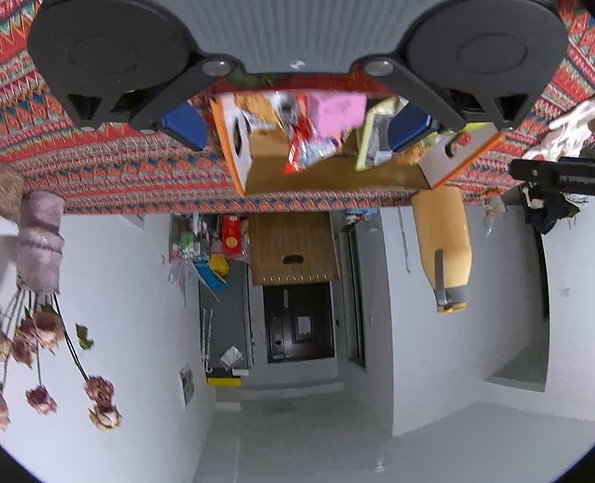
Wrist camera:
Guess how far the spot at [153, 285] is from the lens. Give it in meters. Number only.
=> 1.54
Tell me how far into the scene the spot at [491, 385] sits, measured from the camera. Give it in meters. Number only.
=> 2.32
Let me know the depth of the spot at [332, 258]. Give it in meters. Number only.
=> 1.19
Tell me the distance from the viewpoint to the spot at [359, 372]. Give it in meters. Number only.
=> 3.35
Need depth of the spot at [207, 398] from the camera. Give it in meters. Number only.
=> 2.55
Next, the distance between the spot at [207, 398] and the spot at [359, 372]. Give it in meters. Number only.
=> 2.07
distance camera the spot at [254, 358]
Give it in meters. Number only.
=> 4.29
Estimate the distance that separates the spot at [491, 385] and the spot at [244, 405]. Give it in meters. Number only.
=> 3.51
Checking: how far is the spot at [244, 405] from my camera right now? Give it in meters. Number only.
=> 3.44
